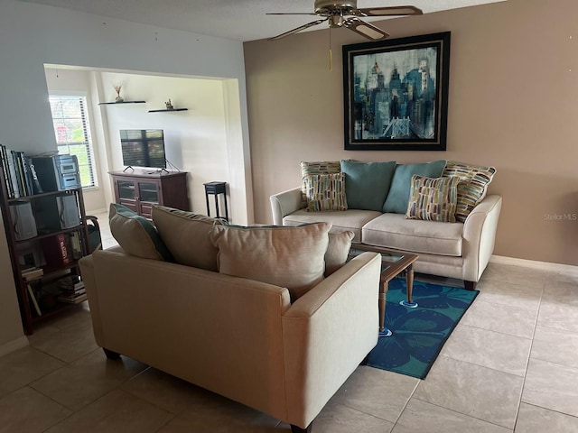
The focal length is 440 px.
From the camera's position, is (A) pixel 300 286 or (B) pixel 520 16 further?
(B) pixel 520 16

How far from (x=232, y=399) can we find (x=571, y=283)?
3009 mm

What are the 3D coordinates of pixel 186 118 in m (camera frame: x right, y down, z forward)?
(-1.40, -1.34, 5.98)

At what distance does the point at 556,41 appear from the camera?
3555 millimetres

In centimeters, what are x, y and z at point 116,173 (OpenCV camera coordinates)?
(-246, -61, 626)

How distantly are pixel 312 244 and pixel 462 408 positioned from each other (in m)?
1.13

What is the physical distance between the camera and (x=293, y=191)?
4578 mm

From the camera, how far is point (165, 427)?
82.5 inches

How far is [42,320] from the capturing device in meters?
3.19

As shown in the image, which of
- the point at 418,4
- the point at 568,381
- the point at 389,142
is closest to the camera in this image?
the point at 568,381

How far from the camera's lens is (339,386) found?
214 centimetres

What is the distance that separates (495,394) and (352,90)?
10.7ft

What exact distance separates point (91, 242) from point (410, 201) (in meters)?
2.83

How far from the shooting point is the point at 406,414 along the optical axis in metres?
2.13

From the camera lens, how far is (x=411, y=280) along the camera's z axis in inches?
121

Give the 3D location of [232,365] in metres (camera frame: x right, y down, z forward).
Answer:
(-0.26, 0.69, 2.04)

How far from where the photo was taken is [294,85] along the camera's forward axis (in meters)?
4.98

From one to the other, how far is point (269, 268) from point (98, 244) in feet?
8.23

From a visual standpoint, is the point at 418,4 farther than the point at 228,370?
Yes

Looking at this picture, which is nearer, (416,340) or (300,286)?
(300,286)

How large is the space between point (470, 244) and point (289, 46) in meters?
2.96

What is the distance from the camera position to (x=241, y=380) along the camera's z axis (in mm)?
2027

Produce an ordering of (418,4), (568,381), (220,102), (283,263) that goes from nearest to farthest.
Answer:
(283,263)
(568,381)
(418,4)
(220,102)
